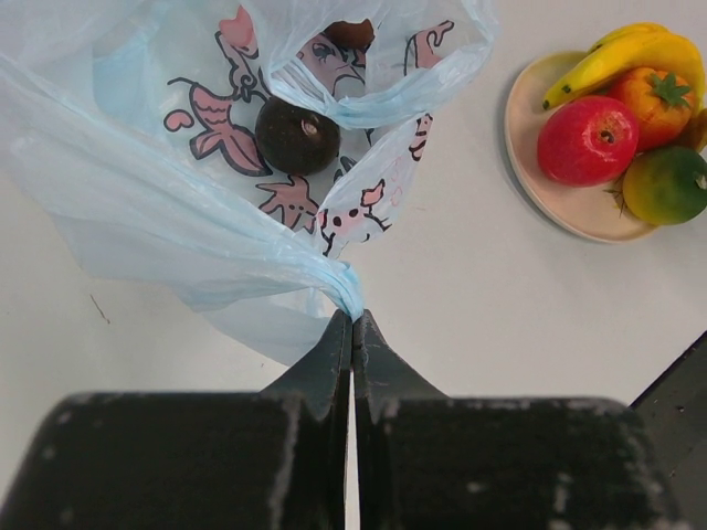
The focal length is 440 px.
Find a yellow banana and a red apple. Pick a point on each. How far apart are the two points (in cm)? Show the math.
Yellow banana: at (661, 50), depth ~ 40.3 cm
Red apple: at (588, 142), depth ~ 36.0 cm
Offset across the image ~ 13.1 cm
Depth offset = 40.3 - 36.0 = 4.3 cm
Total distance = sqrt(offset across the image**2 + depth offset**2) = sqrt(13.1**2 + 4.3**2) = 13.8 cm
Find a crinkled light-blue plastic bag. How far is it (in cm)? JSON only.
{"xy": [134, 98], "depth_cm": 35.3}
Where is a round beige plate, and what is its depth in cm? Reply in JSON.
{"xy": [590, 212], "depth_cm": 42.5}
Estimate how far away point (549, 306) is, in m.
0.398
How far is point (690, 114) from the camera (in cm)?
40.7
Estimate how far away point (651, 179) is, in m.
0.402
